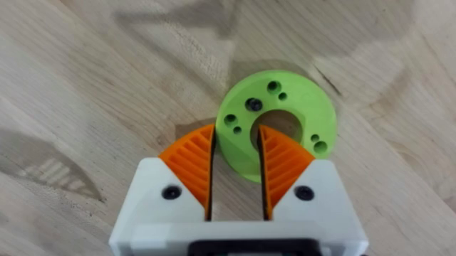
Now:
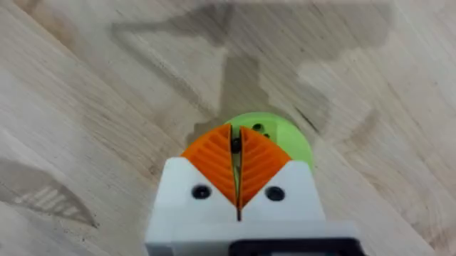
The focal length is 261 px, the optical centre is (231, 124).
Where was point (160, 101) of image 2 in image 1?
[166, 62]
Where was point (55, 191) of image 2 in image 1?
[59, 164]
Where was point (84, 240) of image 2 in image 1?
[91, 215]
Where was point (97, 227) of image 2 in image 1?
[105, 201]
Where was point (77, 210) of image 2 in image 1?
[83, 184]
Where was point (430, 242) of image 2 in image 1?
out of view
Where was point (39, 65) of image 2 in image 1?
[36, 24]
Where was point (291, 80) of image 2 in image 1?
[311, 35]
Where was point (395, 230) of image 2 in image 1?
[426, 206]
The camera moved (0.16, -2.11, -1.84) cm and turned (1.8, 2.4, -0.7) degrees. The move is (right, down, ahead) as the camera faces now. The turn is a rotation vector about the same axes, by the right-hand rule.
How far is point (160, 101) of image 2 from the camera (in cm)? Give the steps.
In image 1: (166, 62)
Lens distortion: small
Without the rotation = (166, 62) rotated by (-1.8, -2.4, 0.7) degrees = (155, 69)
Disparity in y = 69 − 101 = -32 px
Pixels from centre = 69 − 124 = -55 px
Depth = (focal length × move down − pixels from centre × move ahead) ÷ disparity = (261 × (-2.11) − (-55) × (-1.84)) ÷ (-32) = (-550.71 − 101.2) ÷ (-32) = -651.91 ÷ (-32) = 20.4 cm
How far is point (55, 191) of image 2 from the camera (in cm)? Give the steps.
In image 1: (59, 164)
Lens distortion: small
Without the rotation = (59, 164) rotated by (-1.8, -2.4, 0.7) degrees = (41, 171)
Disparity in y = 171 − 191 = -20 px
Pixels from centre = 171 − 124 = 47 px
Depth = (focal length × move down − pixels from centre × move ahead) ÷ disparity = (261 × (-2.11) − 47 × (-1.84)) ÷ (-20) = (-550.71 − (-86.48)) ÷ (-20) = -464.23 ÷ (-20) = 23.2 cm
